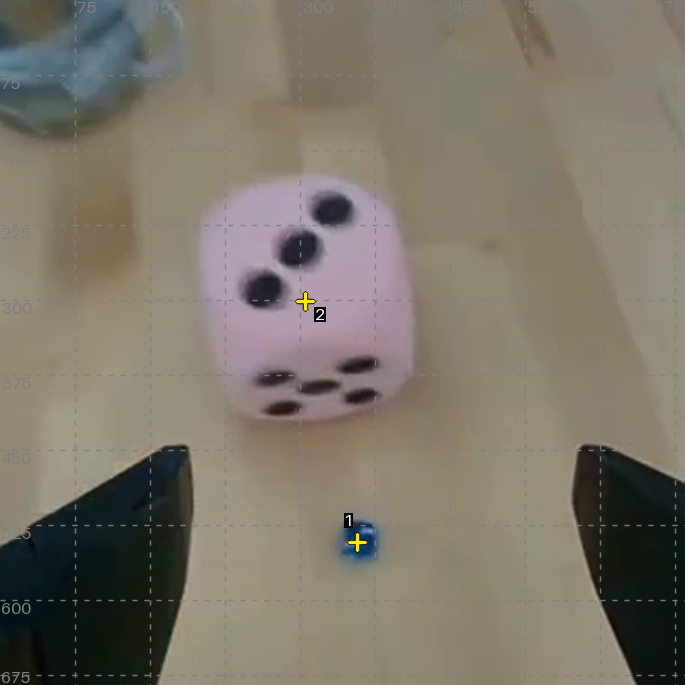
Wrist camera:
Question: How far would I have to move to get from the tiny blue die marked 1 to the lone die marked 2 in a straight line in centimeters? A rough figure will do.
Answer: 11

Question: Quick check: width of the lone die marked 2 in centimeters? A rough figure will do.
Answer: 8

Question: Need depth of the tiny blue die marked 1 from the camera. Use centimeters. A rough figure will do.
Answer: 30

